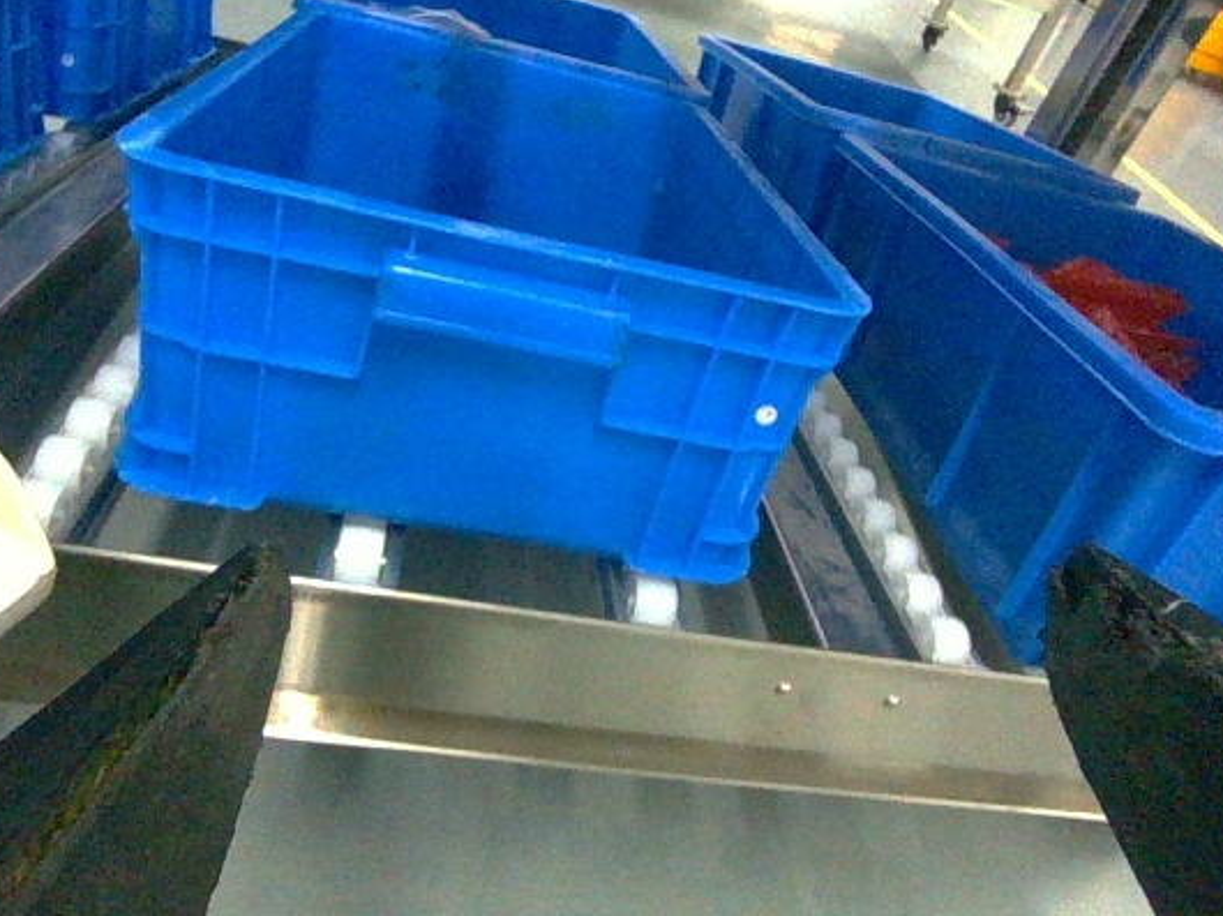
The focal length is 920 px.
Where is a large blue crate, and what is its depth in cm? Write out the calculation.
Position in the image: (476, 287)
Opposite edges: (136, 234), (845, 345)
Span in the image = √((845 − 136)² + (345 − 234)²) = 718 px
Actual span ≈ 29.7 cm
Depth = focal length × actual span ÷ span in the image = 920 × 29.7 ÷ 718 = 38.1 cm
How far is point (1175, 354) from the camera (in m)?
0.77
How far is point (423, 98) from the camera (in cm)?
74.4
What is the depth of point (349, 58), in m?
0.72
